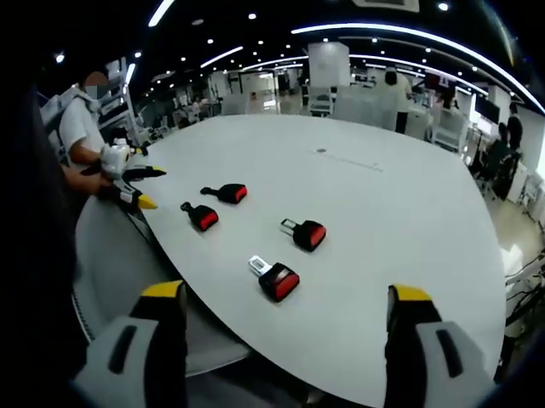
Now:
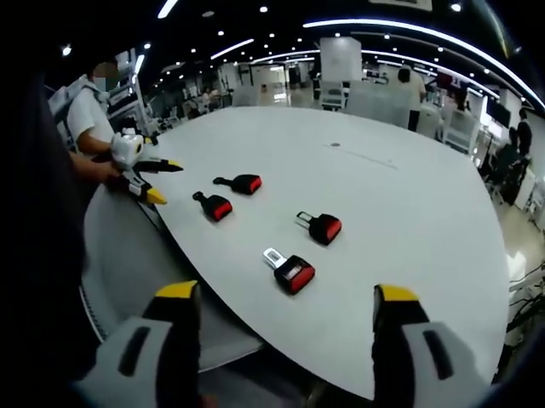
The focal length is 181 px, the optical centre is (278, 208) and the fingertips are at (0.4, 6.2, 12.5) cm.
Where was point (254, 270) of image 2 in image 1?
[240, 278]
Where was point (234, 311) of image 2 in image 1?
[221, 319]
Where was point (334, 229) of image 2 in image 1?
[318, 236]
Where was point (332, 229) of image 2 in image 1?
[316, 236]
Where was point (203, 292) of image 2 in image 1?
[190, 298]
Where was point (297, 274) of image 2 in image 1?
[282, 282]
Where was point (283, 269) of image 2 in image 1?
[267, 277]
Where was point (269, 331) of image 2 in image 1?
[256, 339]
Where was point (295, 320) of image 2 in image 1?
[281, 327]
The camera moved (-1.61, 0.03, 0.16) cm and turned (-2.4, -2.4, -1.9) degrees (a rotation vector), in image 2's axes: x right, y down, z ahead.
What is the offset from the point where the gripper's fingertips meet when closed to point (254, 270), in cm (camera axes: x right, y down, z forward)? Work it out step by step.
Same point in image 1: (240, 278)
Lens distortion: small
Corrected for the turn = (240, 278) rotated by (2.4, 2.4, 1.9) degrees = (246, 268)
Shift in x = 246 - 254 = -8 px, too small to triangulate
Estimated depth: about 28.7 cm
Right of the camera: about -4.1 cm
Down from the camera: about 10.5 cm
Offset = (right, down, depth) - fingertips = (-4.1, 10.5, 28.7) - (0.4, 6.2, 12.5) = (-4.5, 4.3, 16.2) cm
Would closing now pinch that exact spot? no
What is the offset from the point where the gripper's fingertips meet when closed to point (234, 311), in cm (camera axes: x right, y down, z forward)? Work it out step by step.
Same point in image 1: (221, 319)
Lens distortion: too large to triangulate
Estimated depth: about 23.4 cm
Right of the camera: about -6.7 cm
Down from the camera: about 15.6 cm
Offset = (right, down, depth) - fingertips = (-6.7, 15.6, 23.4) - (0.4, 6.2, 12.5) = (-7.1, 9.4, 10.9) cm
Would closing now pinch that exact spot? no
